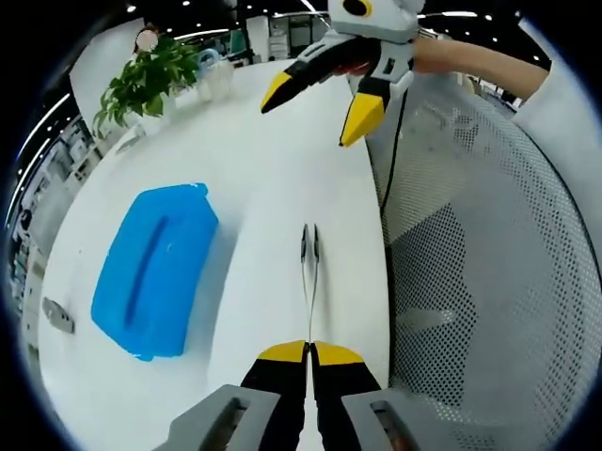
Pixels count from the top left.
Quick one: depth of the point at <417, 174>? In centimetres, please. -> 22.1
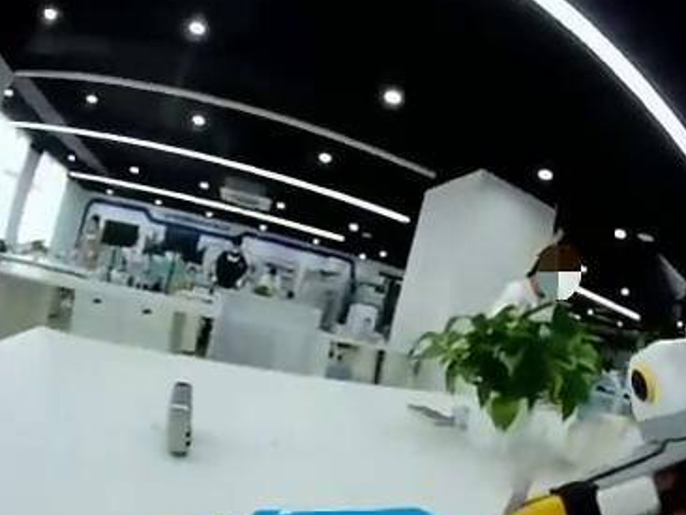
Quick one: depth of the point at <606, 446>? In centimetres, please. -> 52.5
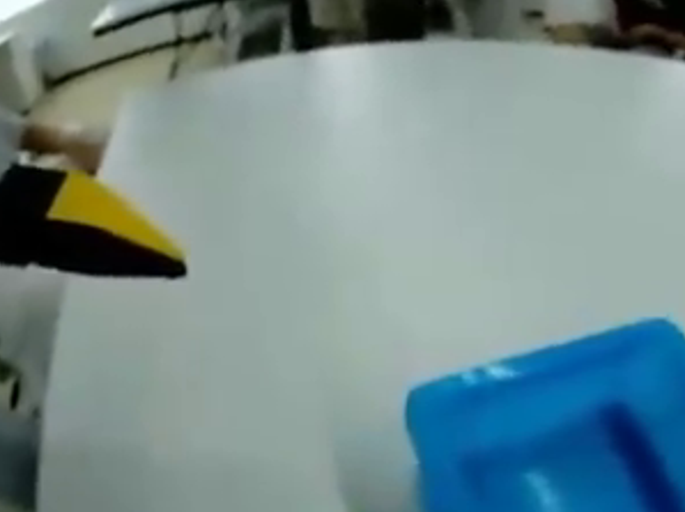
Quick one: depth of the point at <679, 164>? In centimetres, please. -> 39.4
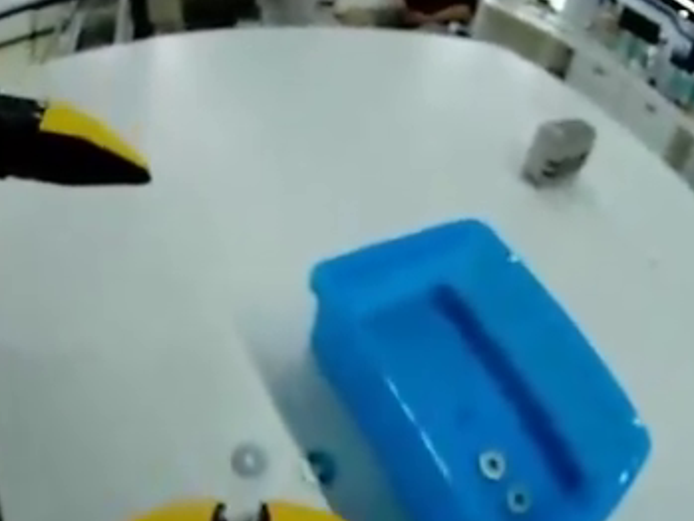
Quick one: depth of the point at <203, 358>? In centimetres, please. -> 20.1
